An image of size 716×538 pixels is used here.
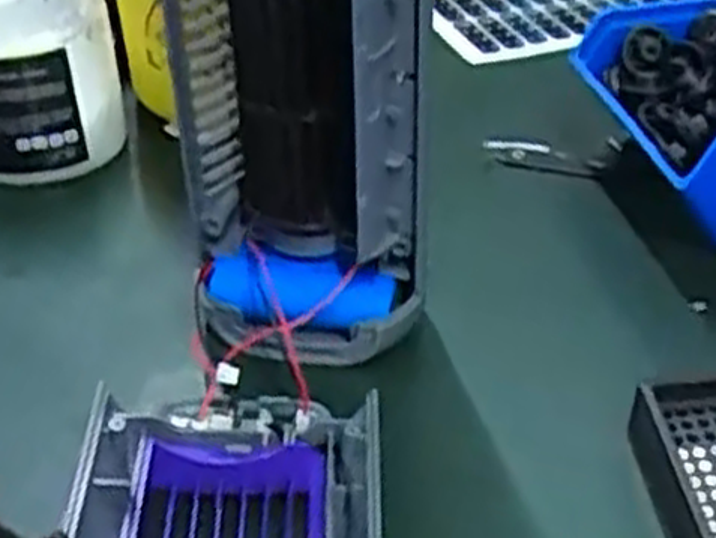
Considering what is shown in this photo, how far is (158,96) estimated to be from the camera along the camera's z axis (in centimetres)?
54.8

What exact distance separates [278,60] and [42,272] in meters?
0.169

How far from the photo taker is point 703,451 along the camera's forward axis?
0.353 m

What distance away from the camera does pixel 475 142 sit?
0.537m

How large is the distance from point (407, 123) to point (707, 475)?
0.152 meters

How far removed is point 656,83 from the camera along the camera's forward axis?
18.97 inches

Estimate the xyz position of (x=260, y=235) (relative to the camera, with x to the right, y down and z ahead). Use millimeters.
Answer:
(-35, -12, 414)

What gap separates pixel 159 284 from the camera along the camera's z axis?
47.0 cm

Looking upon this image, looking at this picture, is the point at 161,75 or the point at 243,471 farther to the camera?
the point at 161,75

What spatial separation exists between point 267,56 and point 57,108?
15.0 centimetres

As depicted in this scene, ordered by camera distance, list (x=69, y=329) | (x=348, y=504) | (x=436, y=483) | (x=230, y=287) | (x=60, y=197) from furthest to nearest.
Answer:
(x=60, y=197) > (x=69, y=329) > (x=230, y=287) > (x=436, y=483) > (x=348, y=504)

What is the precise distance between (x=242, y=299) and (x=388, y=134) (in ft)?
0.286

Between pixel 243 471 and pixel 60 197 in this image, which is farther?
pixel 60 197

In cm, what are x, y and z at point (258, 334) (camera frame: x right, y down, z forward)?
(-3.5, 2.4, 41.2)

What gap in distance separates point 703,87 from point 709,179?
2.55 inches

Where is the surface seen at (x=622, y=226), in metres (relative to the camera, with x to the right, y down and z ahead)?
(0.114, -0.019, 0.471)

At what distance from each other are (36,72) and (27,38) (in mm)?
14

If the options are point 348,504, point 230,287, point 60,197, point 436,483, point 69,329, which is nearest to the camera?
point 348,504

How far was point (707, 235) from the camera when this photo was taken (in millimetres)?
438

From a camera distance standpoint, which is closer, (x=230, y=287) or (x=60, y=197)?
(x=230, y=287)

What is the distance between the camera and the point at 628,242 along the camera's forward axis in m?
0.462

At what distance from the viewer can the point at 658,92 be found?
1.566 feet

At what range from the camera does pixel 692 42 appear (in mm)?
481
